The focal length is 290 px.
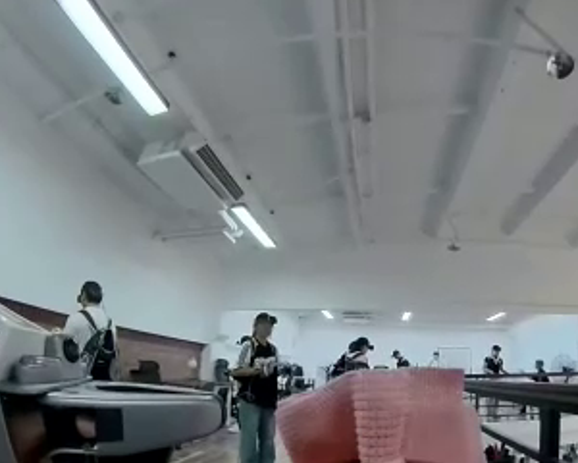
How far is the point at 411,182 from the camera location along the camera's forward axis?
406.4cm

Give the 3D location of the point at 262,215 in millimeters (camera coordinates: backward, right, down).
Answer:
(-4872, -413, -262)

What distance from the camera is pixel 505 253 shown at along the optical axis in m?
4.583

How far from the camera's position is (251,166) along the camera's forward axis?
4.082 metres

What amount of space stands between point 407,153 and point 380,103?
863 millimetres

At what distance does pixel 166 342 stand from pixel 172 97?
3606mm

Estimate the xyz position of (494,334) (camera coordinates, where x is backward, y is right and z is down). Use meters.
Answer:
(-4.475, 3.959, 1.858)

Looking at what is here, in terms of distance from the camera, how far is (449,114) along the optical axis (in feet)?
9.754

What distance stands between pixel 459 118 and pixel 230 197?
2.752 metres

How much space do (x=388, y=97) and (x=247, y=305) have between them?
4.396m

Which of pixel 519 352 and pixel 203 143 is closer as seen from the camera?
pixel 203 143

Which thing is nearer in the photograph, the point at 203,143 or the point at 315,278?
the point at 203,143

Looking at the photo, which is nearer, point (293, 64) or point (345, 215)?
point (293, 64)

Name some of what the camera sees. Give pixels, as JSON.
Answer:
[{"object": "pink cloth", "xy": [382, 425]}]

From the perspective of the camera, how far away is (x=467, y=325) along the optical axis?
15.346 feet

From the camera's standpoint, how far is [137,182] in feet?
13.713

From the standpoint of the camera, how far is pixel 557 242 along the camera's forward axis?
13.849 feet

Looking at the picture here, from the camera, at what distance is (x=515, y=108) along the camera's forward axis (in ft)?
8.798
